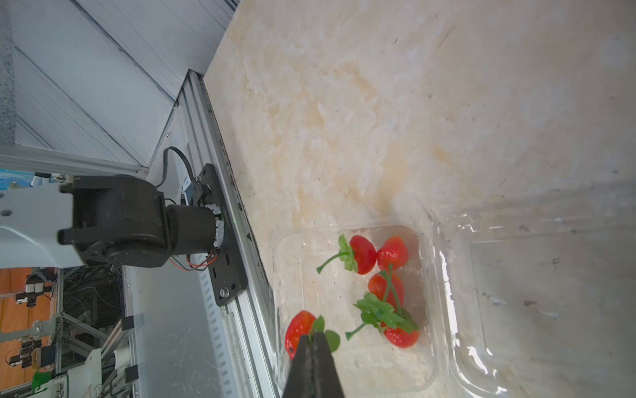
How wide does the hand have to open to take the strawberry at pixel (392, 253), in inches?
0.9 in.
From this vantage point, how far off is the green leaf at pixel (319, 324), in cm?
14.5 cm.
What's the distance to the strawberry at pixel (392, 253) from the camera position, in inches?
6.2 in.
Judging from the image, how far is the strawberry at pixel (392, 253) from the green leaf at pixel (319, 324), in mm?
67 mm.
